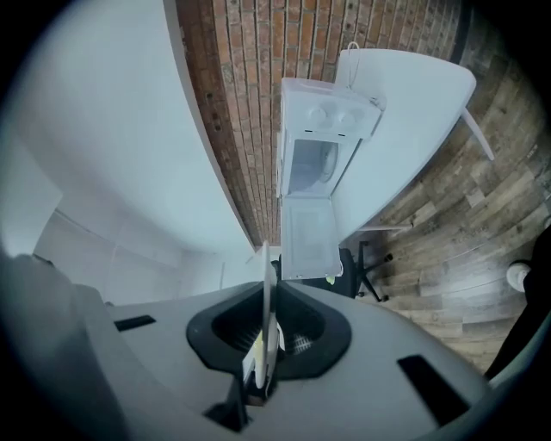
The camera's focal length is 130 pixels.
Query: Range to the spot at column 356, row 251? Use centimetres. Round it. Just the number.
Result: 147
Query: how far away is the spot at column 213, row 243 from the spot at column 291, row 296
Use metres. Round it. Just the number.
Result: 2.39
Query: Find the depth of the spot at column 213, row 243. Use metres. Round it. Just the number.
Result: 2.17
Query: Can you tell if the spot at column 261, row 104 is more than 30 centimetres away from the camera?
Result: Yes.
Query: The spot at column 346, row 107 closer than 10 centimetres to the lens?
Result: No.
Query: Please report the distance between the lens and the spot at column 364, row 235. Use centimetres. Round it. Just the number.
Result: 133
